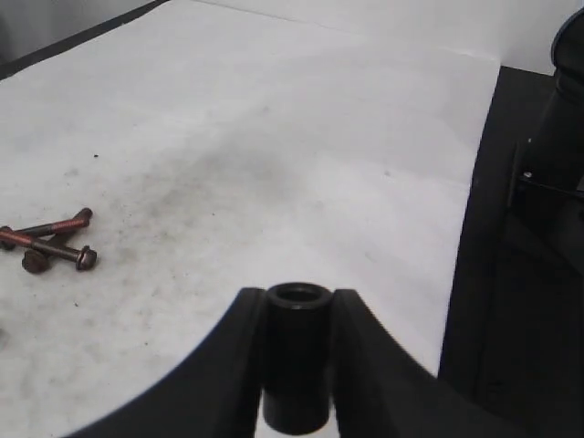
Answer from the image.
larger camera distance the short black cylindrical sleeve at pixel x=296, y=374 or the spot at pixel x=77, y=348 ... The spot at pixel x=77, y=348.
lens-to-spot at pixel x=402, y=386 distance ... 7.3 cm.
the spot at pixel x=383, y=165 vs the spot at pixel x=149, y=40 closest ... The spot at pixel x=383, y=165.
